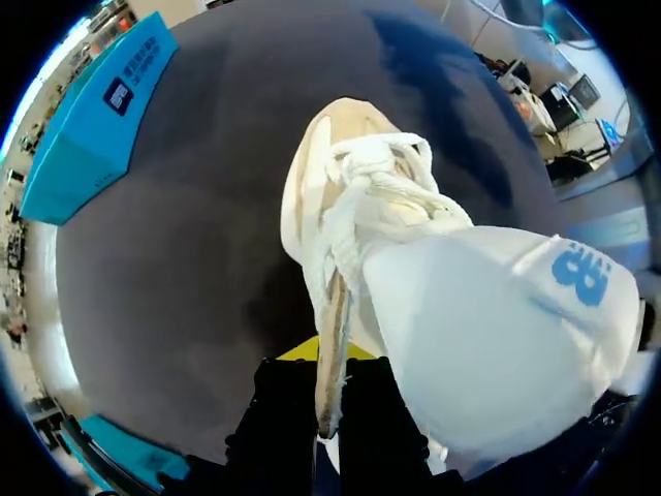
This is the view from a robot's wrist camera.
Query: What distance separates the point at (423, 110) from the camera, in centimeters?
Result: Approximately 20.3 centimeters.
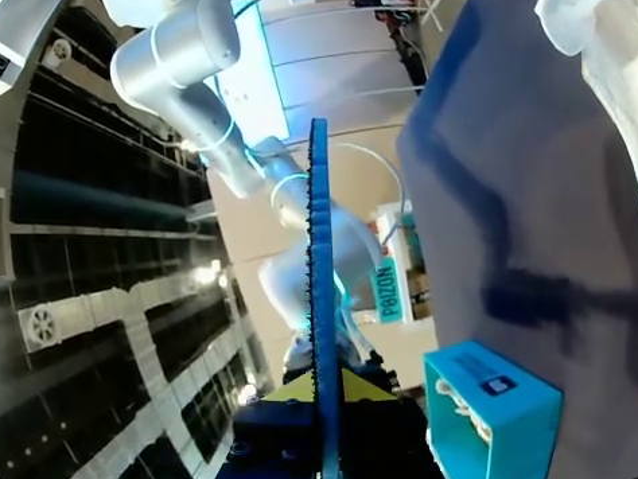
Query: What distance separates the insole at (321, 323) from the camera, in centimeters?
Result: Approximately 8.5 centimeters.
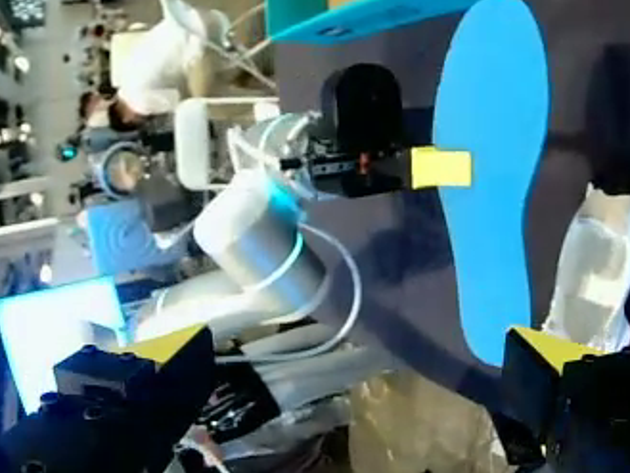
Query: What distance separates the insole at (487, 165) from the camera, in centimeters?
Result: Approximately 23.0 centimeters.
